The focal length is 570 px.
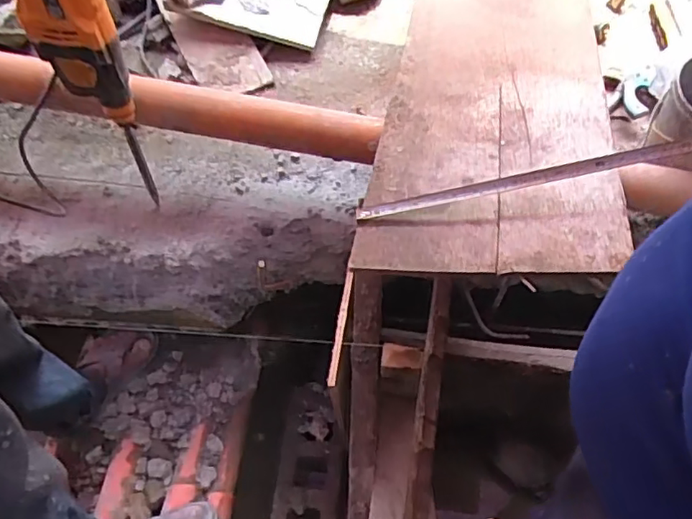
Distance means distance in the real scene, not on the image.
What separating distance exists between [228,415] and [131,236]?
416 mm

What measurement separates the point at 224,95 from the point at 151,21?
37.9 centimetres

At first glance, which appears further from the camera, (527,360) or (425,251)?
(527,360)

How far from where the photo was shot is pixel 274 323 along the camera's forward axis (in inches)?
57.43

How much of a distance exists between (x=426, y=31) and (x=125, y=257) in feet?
2.189

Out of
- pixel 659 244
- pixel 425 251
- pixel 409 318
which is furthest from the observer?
pixel 409 318

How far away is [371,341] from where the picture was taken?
36.66 inches

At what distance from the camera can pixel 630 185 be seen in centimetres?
89.1

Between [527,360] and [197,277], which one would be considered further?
[197,277]

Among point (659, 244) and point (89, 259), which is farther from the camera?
point (89, 259)

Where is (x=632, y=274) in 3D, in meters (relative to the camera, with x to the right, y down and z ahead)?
(0.200, 0.010, 0.370)

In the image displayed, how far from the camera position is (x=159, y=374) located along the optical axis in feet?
4.092

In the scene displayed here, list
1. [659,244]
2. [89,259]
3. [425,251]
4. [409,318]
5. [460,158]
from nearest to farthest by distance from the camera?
[659,244] < [425,251] < [460,158] < [89,259] < [409,318]

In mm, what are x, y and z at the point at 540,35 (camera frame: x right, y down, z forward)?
(332, -381, 942)

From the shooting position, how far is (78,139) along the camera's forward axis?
117.3cm

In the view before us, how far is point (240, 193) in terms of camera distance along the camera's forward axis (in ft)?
3.609

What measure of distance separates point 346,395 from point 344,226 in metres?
0.339

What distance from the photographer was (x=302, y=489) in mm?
1254

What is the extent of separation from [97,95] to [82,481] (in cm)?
76.9

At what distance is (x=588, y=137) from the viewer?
2.469 ft

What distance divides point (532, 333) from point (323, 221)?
48.6 centimetres

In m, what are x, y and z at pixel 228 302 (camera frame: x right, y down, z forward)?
(-0.215, 0.084, 1.134)

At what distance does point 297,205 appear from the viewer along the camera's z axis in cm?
108.3
